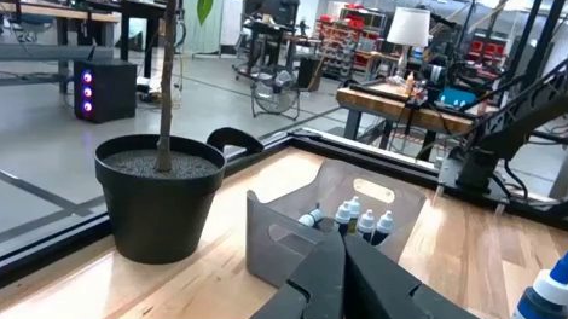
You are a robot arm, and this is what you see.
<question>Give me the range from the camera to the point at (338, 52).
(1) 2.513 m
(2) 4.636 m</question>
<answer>2</answer>
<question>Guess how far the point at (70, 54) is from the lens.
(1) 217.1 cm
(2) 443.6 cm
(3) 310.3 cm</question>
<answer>3</answer>
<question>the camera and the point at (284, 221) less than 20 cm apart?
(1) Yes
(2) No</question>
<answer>2</answer>
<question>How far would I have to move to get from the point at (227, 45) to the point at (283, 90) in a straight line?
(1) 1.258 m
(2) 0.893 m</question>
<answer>1</answer>
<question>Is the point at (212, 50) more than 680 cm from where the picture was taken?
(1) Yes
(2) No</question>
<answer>2</answer>
